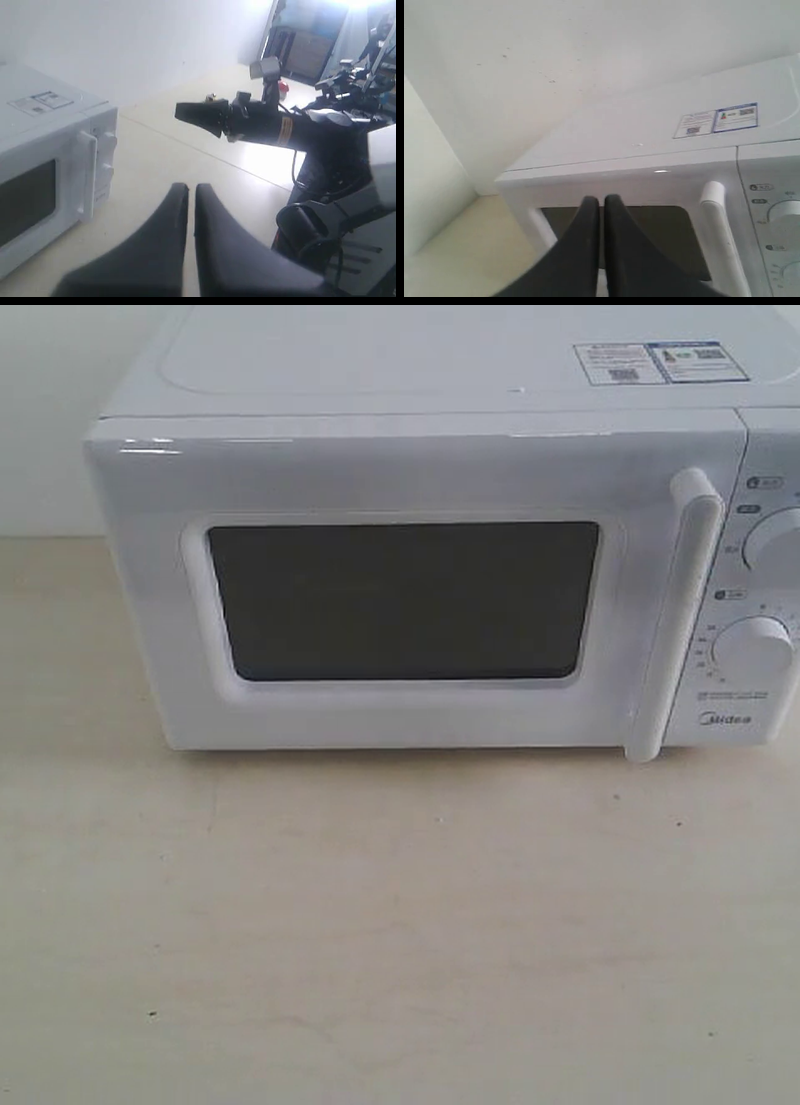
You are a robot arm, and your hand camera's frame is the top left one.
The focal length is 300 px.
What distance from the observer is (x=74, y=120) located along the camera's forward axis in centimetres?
51.2

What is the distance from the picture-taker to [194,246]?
27.33 inches

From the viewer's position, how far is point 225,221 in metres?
0.09

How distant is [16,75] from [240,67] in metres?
1.64

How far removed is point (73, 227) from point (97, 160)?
0.602 feet

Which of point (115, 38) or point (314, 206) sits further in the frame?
point (115, 38)

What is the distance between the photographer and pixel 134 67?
41.40 inches

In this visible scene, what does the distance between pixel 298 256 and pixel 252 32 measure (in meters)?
1.72

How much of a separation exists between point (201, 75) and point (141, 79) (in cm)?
56.7

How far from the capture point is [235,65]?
2.00 meters

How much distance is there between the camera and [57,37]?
2.394 feet

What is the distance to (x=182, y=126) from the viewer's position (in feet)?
3.87

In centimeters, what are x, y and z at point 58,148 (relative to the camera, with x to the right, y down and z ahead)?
(-22.6, 2.3, 50.2)

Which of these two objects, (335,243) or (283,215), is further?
(283,215)

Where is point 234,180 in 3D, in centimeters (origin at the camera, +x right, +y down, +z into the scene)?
(11.7, 14.3, 95.6)

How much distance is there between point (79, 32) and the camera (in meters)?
0.78

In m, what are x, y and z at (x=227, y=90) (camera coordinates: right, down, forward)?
(0.163, -0.237, 1.629)

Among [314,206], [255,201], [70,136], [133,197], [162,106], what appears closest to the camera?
[70,136]

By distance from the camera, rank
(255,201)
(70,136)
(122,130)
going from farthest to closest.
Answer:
(122,130)
(255,201)
(70,136)

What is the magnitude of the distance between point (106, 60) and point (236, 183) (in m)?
0.54

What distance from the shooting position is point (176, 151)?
102.4 cm

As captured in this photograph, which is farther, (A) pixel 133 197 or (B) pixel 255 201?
(B) pixel 255 201

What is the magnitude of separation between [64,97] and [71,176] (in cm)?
14.7
